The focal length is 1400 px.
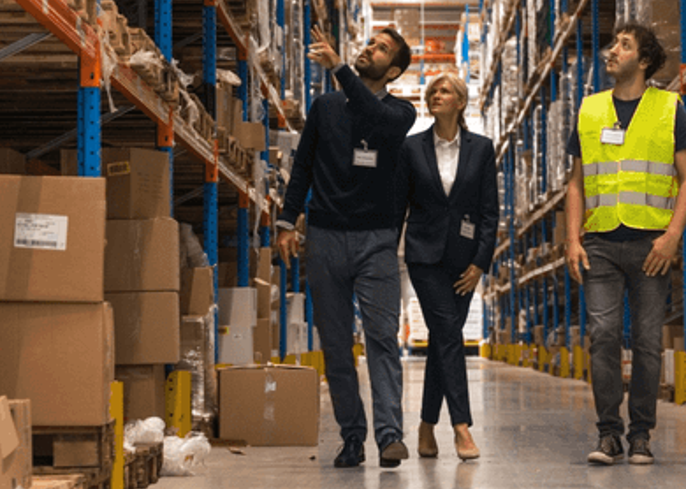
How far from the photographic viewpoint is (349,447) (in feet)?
18.8

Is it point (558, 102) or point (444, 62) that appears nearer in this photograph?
point (558, 102)

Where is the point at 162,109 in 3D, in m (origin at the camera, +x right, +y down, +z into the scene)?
(-0.81, -0.61, 6.42)

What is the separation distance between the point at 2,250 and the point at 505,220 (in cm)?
1781

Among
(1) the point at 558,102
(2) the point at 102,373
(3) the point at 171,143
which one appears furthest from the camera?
(1) the point at 558,102

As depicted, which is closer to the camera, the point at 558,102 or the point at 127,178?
the point at 127,178

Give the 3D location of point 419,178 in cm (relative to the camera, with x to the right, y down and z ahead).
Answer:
(32, -27, 580)

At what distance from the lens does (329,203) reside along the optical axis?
562 cm

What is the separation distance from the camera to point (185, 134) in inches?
275

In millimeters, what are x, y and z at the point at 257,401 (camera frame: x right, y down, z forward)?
(-409, 761, 6871)

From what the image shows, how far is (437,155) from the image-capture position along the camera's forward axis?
5.84 m

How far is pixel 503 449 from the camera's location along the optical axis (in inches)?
256

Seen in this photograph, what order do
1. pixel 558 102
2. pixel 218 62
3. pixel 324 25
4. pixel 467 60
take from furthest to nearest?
pixel 467 60, pixel 324 25, pixel 558 102, pixel 218 62

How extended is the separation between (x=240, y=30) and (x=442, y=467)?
4398 mm

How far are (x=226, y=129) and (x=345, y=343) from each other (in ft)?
11.0

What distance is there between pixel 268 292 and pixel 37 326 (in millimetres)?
5300

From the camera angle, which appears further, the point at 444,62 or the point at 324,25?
the point at 444,62

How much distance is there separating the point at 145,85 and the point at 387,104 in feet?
3.69

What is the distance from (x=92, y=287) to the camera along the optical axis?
4410mm

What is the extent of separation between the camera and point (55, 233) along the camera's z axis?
173 inches

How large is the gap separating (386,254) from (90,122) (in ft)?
4.30

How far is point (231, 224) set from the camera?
35.2 ft

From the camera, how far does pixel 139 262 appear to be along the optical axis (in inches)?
227
